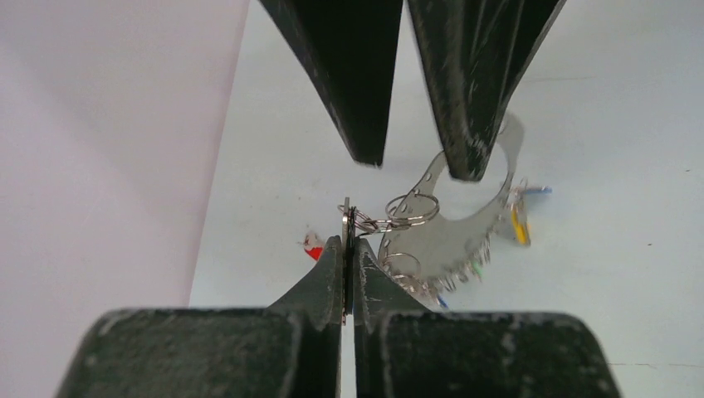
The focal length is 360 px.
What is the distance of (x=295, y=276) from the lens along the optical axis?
0.521m

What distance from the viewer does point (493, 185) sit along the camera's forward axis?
373 millimetres

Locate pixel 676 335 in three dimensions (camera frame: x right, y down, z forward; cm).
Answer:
(24.8, 10.5, 27.3)

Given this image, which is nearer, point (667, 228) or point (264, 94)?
point (667, 228)

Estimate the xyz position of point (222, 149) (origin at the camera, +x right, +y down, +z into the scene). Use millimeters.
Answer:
(-256, -96, 689)

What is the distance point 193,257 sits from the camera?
0.681m

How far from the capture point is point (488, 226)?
0.368 metres

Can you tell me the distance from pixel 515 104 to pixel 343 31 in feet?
1.007

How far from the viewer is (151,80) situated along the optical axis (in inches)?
23.37

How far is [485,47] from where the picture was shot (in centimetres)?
9.5

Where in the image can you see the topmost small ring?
[424,197]

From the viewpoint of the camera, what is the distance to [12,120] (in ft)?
1.535

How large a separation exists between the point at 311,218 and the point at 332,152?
10.0cm

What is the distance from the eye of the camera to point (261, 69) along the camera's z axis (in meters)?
0.652

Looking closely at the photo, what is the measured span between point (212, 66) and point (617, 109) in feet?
2.105

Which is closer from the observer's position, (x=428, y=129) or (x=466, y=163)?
(x=466, y=163)

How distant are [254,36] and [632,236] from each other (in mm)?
671

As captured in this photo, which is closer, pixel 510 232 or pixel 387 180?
pixel 510 232
